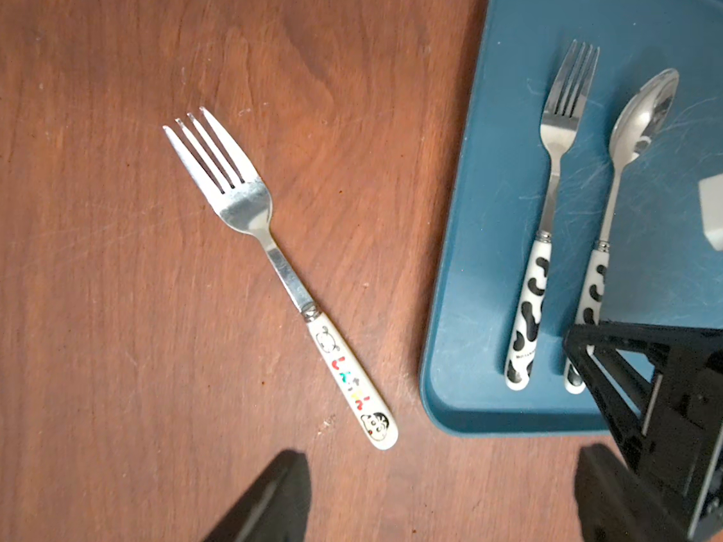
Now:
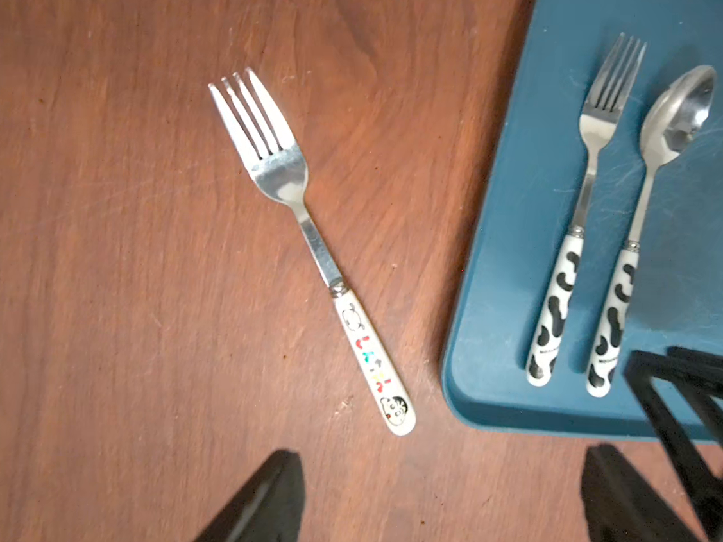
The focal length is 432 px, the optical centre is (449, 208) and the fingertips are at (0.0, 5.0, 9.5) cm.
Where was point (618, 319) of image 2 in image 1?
[593, 318]
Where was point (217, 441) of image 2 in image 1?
[202, 471]
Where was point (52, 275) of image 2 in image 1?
[23, 324]
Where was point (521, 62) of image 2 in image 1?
[477, 76]
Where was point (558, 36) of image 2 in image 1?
[513, 48]
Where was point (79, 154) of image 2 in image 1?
[41, 204]
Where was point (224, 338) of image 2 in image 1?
[201, 370]
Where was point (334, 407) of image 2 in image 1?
[316, 427]
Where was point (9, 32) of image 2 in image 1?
out of view
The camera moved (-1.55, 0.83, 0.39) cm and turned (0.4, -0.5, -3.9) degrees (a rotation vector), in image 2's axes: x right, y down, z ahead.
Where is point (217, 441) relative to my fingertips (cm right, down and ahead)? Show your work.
In image 1: (202, 471)
Lens distortion: small
Without the rotation = (202, 471) rotated by (-0.4, 0.5, 3.9) degrees = (189, 456)
Parallax in x = 189 − 217 = -28 px
Pixels from centre = 189 − 449 = -260 px
Depth = (focal length × move right − pixels from centre × move ahead) ÷ parallax = (432 × (-1.55) − (-260) × 0.39) ÷ (-28) = (-669.6 − (-101.4)) ÷ (-28) = -568.2 ÷ (-28) = 20.3 cm
Right of the camera ≈ -10.9 cm
Down from the camera ≈ 10.3 cm
Offset = (right, down, depth) − fingertips = (-10.9, 10.3, 20.3) − (0.0, 5.0, 9.5) = (-10.9, 5.3, 10.8) cm
Would closing now pinch that exact spot? no
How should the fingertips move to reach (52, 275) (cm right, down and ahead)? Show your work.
In image 1: (23, 324)
Lens distortion: small
Without the rotation = (23, 324) rotated by (-0.4, 0.5, 3.9) degrees = (23, 297)
Parallax in x = 23 − 52 = -29 px
Pixels from centre = 23 − 449 = -426 px
Depth = (focal length × move right − pixels from centre × move ahead) ÷ parallax = (432 × (-1.55) − (-426) × 0.39) ÷ (-29) = (-669.6 − (-166.14)) ÷ (-29) = -503.46 ÷ (-29) = 17.4 cm
Right of the camera ≈ -16.1 cm
Down from the camera ≈ 2.5 cm
Offset = (right, down, depth) − fingertips = (-16.1, 2.5, 17.4) − (0.0, 5.0, 9.5) = (-16.1, -2.5, 7.9) cm
Would closing now pinch that exact spot? no
